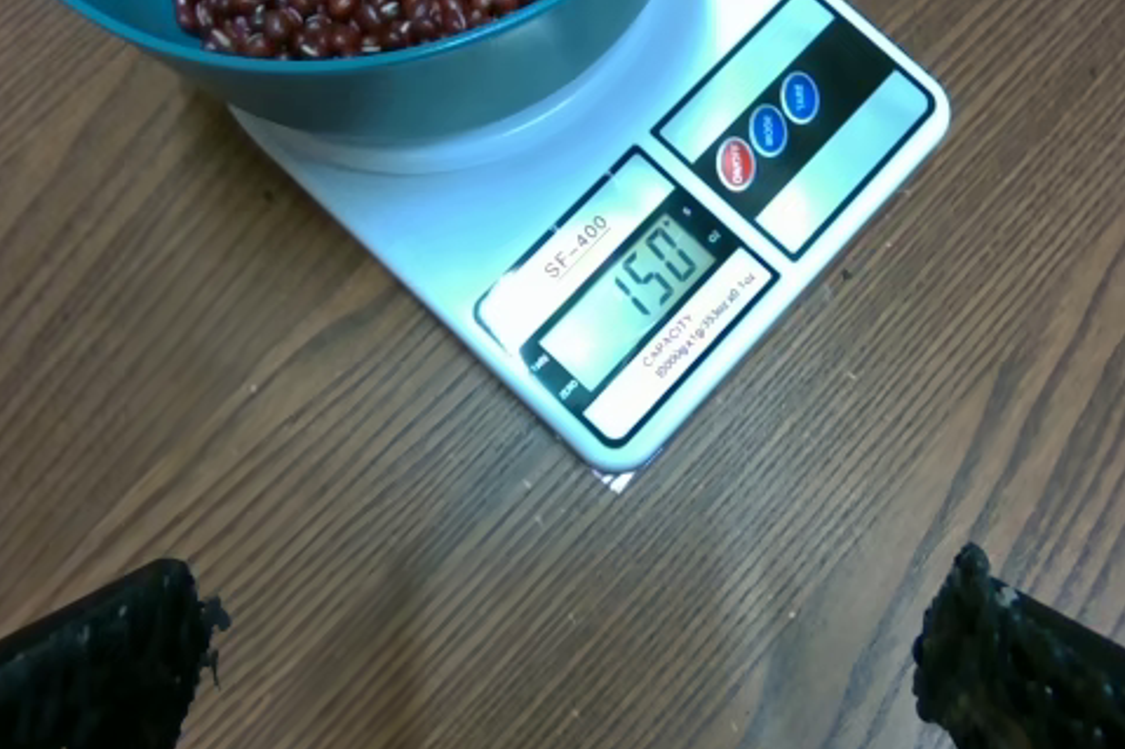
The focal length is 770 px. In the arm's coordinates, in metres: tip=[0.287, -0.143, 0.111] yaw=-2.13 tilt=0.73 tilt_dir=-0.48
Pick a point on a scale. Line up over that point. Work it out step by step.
Scale: pixel (609, 231)
Spot straight below the gripper: (601, 573)
Offset right in the picture ≈ 0.002 m
Offset up in the picture ≈ 0.093 m
Picture right, in the arm's axes = (cos(yaw), sin(yaw)) = (cos(-2.13), sin(-2.13)) = (-0.531, -0.848)
Picture up, in the arm's axes = (-sin(yaw), cos(yaw)) = (0.848, -0.531)
Move = offset right × picture right + offset up × picture up = 0.002 × (-0.531, -0.848) + 0.093 × (0.848, -0.531) = (0.078, -0.051) m
Goal = tip + move = (0.287, -0.143) + (0.078, -0.051) = (0.365, -0.194) m
Length of the move = √(0.078² + (-0.051)²) = 0.093 m
Lined up to begin with (within 0.02 m)? 0.093 ≥ 0.02, so no
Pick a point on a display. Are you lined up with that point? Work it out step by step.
Display: pixel (656, 271)
Spot straight below the gripper: (601, 573)
Offset right in the picture ≈ 0.015 m
Offset up in the picture ≈ 0.081 m
Picture right, in the arm's axes = (cos(yaw), sin(yaw)) = (cos(-2.13), sin(-2.13)) = (-0.531, -0.848)
Picture up, in the arm's axes = (-sin(yaw), cos(yaw)) = (0.848, -0.531)
Move = offset right × picture right + offset up × picture up = 0.015 × (-0.531, -0.848) + 0.081 × (0.848, -0.531) = (0.061, -0.056) m
Goal = tip + move = (0.287, -0.143) + (0.061, -0.056) = (0.348, -0.199) m
Length of the move = √(0.061² + (-0.056)²) = 0.083 m
Lined up (within 0.02 m)? 0.083 ≥ 0.02, so no
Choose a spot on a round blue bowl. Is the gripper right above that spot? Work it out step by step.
Round blue bowl: pixel (426, 90)
Spot straight below the gripper: (601, 573)
Offset right in the picture ≈ -0.033 m
Offset up in the picture ≈ 0.096 m
Picture right, in the arm's axes = (cos(yaw), sin(yaw)) = (cos(-2.13), sin(-2.13)) = (-0.531, -0.848)
Picture up, in the arm's axes = (-sin(yaw), cos(yaw)) = (0.848, -0.531)
Move = offset right × picture right + offset up × picture up = -0.033 × (-0.531, -0.848) + 0.096 × (0.848, -0.531) = (0.099, -0.023) m
Goal = tip + move = (0.287, -0.143) + (0.099, -0.023) = (0.386, -0.166) m
Length of the move = √(0.099² + (-0.023)²) = 0.102 m
Lined up (within 0.02 m)? 0.102 ≥ 0.02, so no
